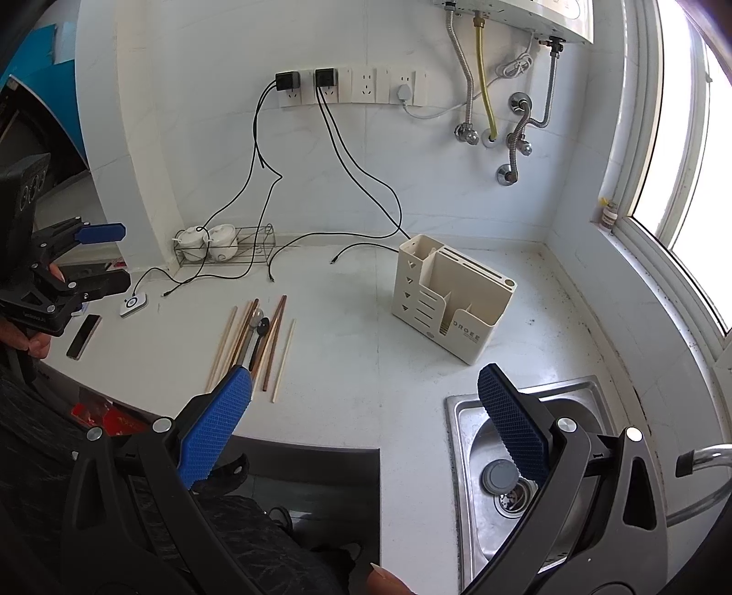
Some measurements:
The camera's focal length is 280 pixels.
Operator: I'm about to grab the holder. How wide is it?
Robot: about 213 millimetres
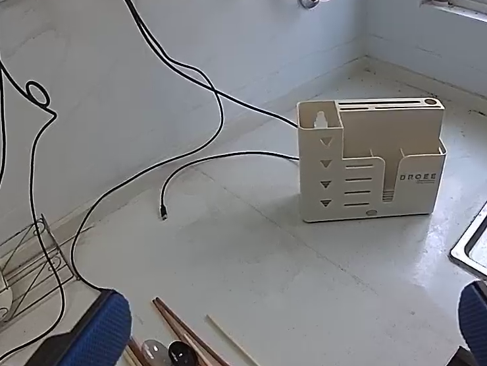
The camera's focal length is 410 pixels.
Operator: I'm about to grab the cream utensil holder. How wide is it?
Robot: about 208 millimetres
